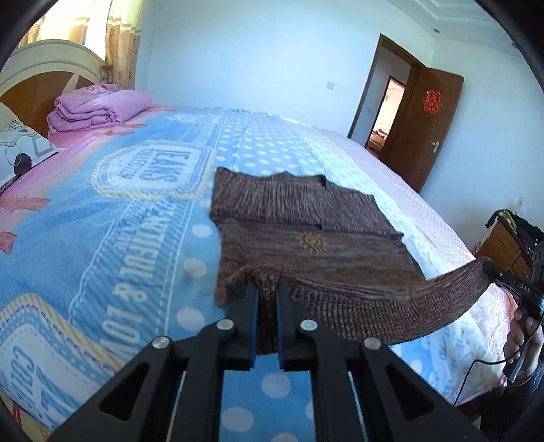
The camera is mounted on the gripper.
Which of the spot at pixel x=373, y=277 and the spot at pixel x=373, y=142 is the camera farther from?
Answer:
spot at pixel x=373, y=142
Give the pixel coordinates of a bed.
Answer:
x=136, y=218
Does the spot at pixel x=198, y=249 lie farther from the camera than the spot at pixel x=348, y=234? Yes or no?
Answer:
no
